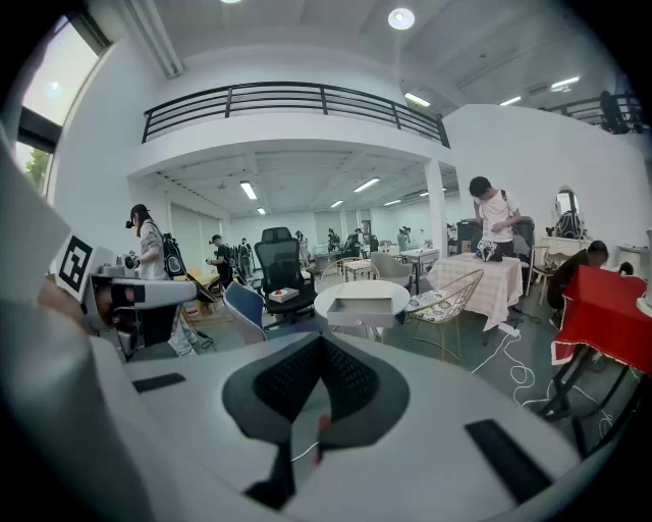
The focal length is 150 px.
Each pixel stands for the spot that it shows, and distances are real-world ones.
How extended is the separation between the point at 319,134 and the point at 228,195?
367.5cm

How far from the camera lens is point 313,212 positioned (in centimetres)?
579.5

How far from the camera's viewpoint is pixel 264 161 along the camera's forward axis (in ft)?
8.78

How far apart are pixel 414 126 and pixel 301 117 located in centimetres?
262.7

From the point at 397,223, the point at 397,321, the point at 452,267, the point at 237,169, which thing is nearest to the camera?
the point at 452,267

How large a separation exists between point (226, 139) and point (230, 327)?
8.804 ft

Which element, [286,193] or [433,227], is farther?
[286,193]

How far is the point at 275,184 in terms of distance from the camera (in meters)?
4.02

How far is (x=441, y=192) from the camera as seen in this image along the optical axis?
256.3cm

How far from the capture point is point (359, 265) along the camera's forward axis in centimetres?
235.7

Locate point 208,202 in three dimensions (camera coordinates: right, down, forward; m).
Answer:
(-3.928, -1.924, 4.284)

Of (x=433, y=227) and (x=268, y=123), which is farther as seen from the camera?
(x=433, y=227)

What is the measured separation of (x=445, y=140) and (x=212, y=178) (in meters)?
5.65

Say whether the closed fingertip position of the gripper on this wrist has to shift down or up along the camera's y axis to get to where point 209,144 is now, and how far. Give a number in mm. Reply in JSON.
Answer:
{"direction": "up", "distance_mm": 1560}

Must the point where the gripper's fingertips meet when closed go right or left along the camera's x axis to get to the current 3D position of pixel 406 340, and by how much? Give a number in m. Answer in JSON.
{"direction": "right", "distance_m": 0.764}

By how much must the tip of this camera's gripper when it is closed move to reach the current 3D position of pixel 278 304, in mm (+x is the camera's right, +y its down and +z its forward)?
(-413, 354, 1227)

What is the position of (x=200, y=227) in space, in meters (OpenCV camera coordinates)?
(-4.047, -1.026, 4.141)

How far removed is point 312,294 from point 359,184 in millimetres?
4536

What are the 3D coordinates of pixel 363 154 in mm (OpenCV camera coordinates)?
(714, -1962, 2506)

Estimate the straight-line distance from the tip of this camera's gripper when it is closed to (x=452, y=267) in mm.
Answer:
1510

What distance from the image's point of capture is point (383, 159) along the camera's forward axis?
3.08m

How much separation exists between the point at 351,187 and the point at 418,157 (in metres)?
2.75

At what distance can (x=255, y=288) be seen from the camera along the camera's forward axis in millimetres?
1286

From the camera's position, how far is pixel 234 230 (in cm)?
520.2

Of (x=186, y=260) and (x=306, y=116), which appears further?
(x=186, y=260)

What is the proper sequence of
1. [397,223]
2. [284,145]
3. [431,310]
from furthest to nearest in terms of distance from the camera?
[397,223], [284,145], [431,310]

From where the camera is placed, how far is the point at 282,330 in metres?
0.94
